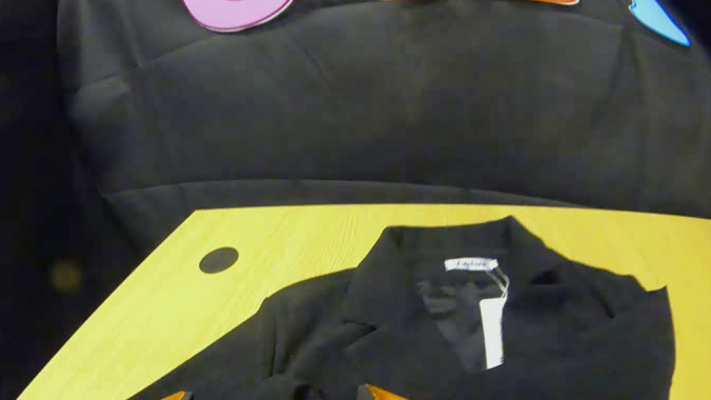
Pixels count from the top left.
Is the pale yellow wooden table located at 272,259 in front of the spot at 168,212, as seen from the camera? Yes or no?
Yes.
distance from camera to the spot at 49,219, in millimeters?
553 mm.
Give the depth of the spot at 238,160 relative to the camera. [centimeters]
I'd say 65.1 cm.
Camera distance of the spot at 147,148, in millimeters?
679 mm, roughly.
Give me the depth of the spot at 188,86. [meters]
Depth: 0.603 m.
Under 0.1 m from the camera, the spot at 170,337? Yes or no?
No.
